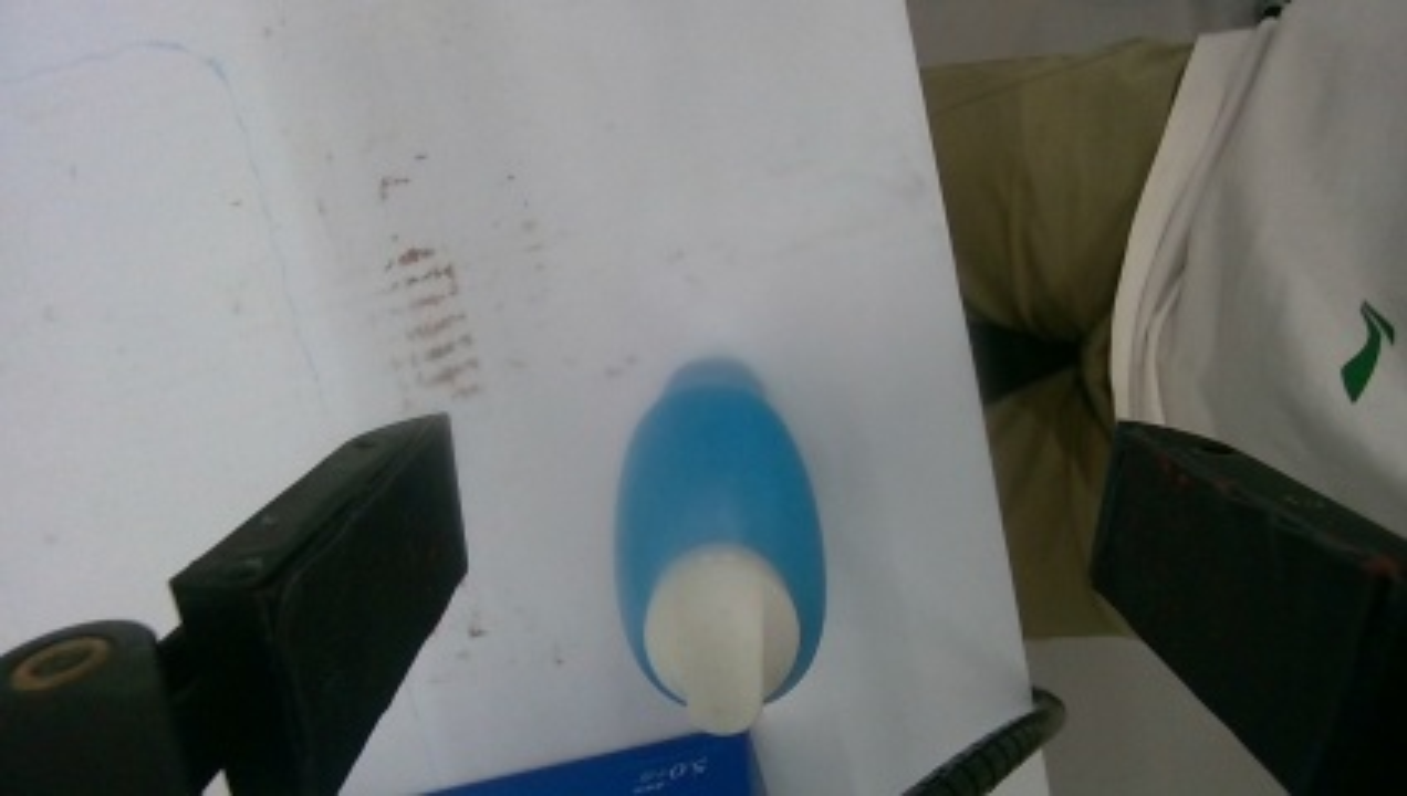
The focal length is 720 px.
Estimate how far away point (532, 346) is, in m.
0.331
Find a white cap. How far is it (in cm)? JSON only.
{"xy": [721, 618], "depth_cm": 14.0}
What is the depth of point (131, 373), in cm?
33.4
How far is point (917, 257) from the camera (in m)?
0.325
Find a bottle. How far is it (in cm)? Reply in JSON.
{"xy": [721, 562], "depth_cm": 14.7}
